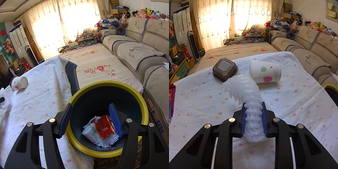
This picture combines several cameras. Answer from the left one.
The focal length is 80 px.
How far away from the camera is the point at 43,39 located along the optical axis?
215.7cm

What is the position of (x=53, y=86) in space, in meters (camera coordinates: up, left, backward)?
(-0.006, 0.101, -0.244)

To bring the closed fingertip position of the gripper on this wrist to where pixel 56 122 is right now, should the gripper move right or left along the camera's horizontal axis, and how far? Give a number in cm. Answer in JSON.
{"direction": "left", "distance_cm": 4.1}

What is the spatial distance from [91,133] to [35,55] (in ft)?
9.203

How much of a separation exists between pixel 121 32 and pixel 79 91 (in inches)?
76.92

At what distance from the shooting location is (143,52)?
67.8 cm

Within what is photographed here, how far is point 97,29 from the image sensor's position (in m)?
2.019

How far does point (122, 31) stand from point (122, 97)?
6.319 ft

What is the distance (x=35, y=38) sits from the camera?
2.040 metres

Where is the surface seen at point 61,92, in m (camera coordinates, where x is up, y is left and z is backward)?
(-0.027, 0.082, -0.283)

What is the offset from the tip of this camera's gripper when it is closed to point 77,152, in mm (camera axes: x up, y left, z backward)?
(-116, 30, -6)

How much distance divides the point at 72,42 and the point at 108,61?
5.367 feet

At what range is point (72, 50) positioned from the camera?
2.218 m

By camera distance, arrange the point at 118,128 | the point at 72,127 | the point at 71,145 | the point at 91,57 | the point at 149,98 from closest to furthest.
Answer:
the point at 118,128 → the point at 71,145 → the point at 72,127 → the point at 149,98 → the point at 91,57

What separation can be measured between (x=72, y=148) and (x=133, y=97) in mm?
215

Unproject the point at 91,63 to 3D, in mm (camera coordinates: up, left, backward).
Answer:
(358, -122, -1328)

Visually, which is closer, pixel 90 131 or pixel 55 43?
pixel 90 131

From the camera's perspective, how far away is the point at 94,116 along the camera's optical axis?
31.6 centimetres

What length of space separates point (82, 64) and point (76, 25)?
5.597 ft

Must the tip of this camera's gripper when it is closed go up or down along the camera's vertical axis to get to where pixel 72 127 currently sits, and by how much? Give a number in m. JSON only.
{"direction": "down", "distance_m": 0.085}

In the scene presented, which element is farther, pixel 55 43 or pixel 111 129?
pixel 55 43

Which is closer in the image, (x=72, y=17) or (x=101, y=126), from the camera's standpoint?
(x=101, y=126)

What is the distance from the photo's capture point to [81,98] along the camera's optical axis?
262 millimetres

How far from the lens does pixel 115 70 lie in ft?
3.391

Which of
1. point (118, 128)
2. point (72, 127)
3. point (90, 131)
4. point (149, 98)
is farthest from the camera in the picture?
point (149, 98)

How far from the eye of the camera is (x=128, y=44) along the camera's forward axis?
0.913 metres

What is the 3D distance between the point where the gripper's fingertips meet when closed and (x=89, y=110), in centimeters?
17.7
